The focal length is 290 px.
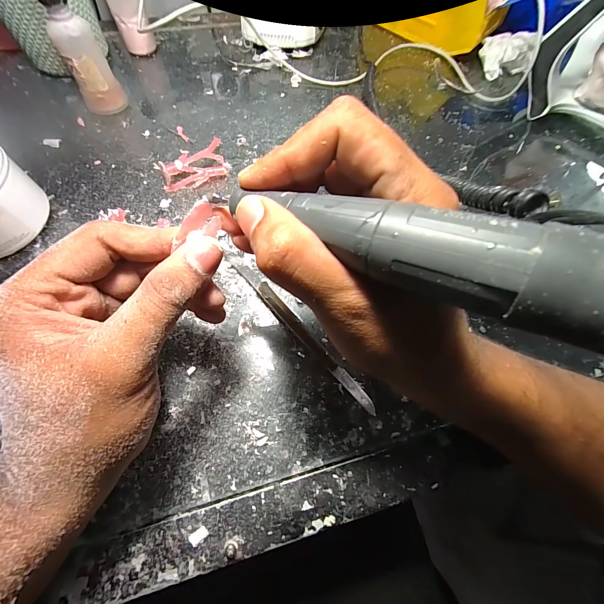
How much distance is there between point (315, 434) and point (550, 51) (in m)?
0.43

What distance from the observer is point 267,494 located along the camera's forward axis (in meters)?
0.19

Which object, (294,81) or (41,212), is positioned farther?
(294,81)

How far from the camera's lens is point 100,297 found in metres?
0.13

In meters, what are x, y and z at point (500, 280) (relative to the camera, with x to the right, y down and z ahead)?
(0.049, -0.005, 0.070)

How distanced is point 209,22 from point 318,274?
0.52 metres

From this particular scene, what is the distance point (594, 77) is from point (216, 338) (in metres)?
0.48

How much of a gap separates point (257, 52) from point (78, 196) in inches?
11.57

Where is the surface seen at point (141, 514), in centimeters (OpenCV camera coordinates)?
(-9.9, 13.1, 17.7)

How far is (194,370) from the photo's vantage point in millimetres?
212

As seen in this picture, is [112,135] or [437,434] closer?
[437,434]

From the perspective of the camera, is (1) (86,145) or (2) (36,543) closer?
(2) (36,543)

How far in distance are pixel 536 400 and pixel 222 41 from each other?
52.0 cm

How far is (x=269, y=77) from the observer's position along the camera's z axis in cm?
35.9

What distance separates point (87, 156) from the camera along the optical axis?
0.953 ft

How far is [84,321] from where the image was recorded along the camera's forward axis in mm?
122

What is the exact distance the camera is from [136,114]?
1.049 ft

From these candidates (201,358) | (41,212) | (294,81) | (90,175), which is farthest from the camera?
(294,81)

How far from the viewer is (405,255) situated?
82mm

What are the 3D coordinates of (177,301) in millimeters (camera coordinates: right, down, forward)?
(-52, 0, 120)

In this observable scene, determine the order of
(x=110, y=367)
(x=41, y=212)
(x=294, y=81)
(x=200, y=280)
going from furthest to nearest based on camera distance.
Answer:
1. (x=294, y=81)
2. (x=41, y=212)
3. (x=200, y=280)
4. (x=110, y=367)

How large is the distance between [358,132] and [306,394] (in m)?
0.17

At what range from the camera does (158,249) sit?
5.33 inches
